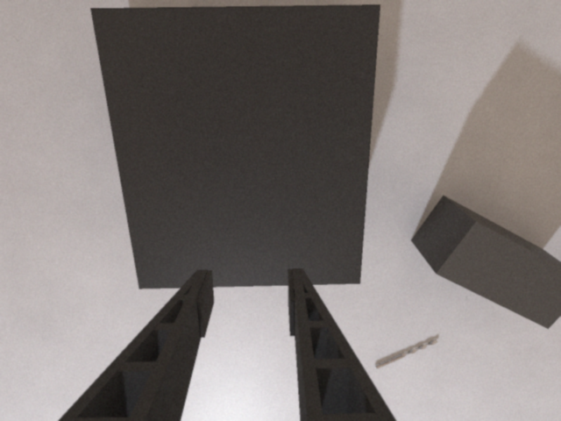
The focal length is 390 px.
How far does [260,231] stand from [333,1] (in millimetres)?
136

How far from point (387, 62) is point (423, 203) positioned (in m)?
0.096

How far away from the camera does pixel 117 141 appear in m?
0.193

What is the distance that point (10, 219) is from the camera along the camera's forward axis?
0.867 ft

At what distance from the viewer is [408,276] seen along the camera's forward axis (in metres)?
0.288

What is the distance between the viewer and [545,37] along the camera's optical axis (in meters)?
0.229

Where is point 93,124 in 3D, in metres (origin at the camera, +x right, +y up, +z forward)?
(-0.116, 0.053, 0.242)

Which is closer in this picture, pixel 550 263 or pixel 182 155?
pixel 182 155

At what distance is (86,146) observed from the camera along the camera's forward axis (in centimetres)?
24.7

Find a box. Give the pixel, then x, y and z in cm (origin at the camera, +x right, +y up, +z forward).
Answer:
(242, 139), at (-1.9, 3.5, 19.4)

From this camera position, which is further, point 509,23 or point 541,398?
point 541,398

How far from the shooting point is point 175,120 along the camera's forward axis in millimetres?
190

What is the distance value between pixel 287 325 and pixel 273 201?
134 mm

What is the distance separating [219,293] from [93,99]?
155 millimetres

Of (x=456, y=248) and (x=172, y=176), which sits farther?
(x=456, y=248)

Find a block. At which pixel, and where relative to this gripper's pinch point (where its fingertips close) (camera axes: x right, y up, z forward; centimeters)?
(491, 261), offset (13.6, -0.3, 9.1)

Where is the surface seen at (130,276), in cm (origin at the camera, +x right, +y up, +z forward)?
(-10.9, -4.8, 28.3)

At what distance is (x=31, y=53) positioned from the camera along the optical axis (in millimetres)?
226

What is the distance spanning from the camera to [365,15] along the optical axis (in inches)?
6.87
